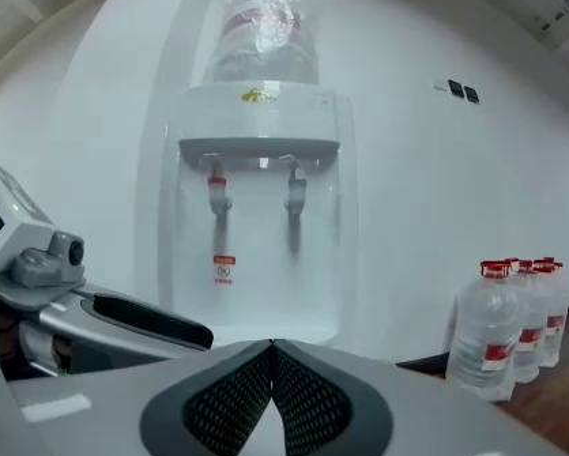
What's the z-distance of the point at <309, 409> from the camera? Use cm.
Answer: approx. 7.5 cm
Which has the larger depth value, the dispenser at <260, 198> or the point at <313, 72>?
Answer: the point at <313, 72>
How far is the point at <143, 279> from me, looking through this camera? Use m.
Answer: approx. 0.457 m
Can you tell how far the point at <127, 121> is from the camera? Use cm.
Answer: approx. 46.7 cm
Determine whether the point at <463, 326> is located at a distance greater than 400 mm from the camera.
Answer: yes
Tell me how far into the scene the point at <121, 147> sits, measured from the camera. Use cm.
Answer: approx. 46.1 cm
